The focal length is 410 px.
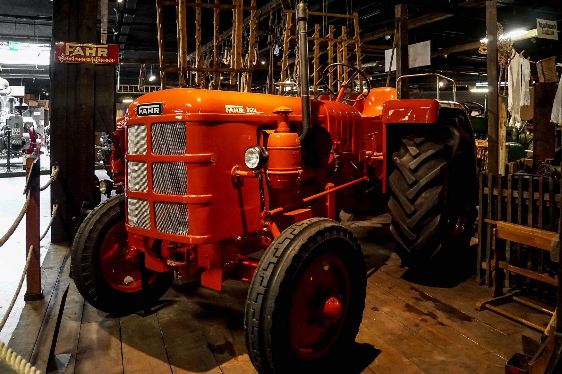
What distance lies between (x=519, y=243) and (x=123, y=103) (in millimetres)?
20517

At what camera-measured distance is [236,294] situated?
2.92 metres

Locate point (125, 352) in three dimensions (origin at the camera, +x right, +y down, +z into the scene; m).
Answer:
(-0.81, 0.87, 2.16)

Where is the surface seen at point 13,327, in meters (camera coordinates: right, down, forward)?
(-1.60, 0.84, 2.47)

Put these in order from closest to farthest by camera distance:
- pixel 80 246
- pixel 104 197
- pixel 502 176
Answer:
pixel 80 246
pixel 502 176
pixel 104 197

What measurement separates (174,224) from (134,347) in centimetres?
76

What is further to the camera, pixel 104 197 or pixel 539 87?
pixel 104 197

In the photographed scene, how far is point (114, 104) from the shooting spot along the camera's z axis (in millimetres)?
4801

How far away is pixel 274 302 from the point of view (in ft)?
5.40

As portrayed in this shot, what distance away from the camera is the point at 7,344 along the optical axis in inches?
89.0

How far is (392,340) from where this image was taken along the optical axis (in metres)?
2.26

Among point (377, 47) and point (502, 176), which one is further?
point (377, 47)

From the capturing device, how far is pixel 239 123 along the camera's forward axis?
6.73 ft

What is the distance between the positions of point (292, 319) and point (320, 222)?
0.46 metres

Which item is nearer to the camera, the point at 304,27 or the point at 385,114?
the point at 304,27

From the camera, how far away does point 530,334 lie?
7.57 feet

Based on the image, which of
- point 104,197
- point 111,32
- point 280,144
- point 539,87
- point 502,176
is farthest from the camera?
point 111,32

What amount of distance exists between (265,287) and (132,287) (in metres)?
1.34

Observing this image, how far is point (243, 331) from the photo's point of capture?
92.0 inches

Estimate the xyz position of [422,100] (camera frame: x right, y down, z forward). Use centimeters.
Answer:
(96, -59, 281)

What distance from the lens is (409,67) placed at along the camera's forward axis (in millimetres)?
5328

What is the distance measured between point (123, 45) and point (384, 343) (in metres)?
12.5

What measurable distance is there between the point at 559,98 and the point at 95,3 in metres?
4.68
